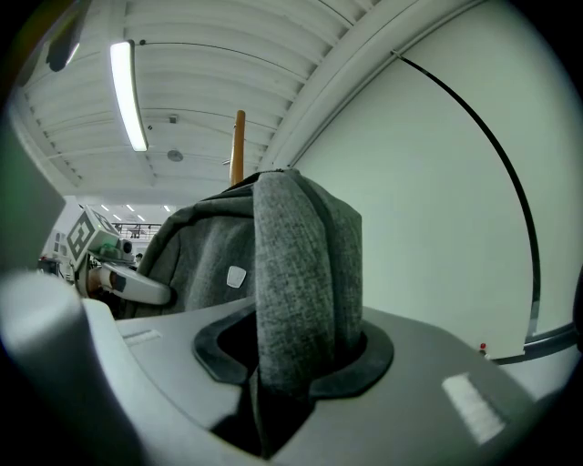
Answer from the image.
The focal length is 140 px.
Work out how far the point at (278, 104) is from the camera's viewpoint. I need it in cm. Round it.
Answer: 125 cm
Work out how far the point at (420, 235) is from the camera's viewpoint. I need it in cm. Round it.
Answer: 59 cm
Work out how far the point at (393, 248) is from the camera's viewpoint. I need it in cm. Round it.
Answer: 73 cm
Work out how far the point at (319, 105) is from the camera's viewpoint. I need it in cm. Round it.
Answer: 107 cm
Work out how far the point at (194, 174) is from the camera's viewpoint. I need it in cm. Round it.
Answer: 204 cm
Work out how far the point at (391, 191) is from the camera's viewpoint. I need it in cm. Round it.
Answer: 75 cm
